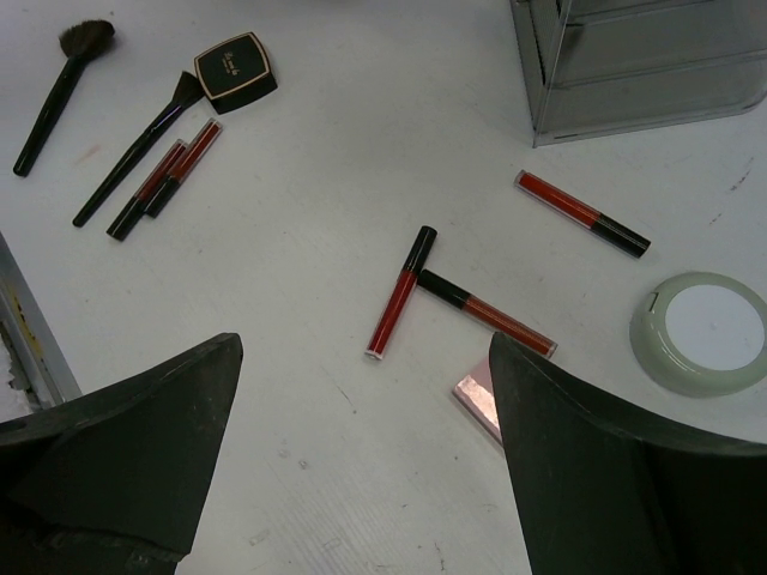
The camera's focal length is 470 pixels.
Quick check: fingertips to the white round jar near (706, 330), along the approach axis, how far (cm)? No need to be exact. 8 centimetres
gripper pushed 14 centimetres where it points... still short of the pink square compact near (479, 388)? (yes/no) no
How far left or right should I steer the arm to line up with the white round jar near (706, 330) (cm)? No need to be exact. 20 centimetres to the right
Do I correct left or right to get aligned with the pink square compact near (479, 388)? right
